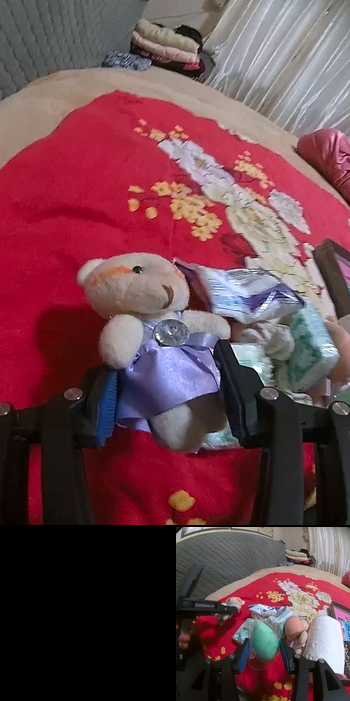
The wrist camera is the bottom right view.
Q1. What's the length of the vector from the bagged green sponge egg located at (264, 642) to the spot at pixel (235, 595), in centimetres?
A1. The distance is about 34 centimetres.

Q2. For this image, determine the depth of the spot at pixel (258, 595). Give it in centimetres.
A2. It's roughly 37 centimetres from the lens.

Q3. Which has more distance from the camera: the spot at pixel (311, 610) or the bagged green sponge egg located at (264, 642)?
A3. The spot at pixel (311, 610).

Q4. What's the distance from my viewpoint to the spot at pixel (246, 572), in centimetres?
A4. About 75 centimetres from the camera.

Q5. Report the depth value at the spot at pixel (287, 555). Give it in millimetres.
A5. Depth: 1467 millimetres.

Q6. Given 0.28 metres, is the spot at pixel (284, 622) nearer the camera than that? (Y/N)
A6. Y

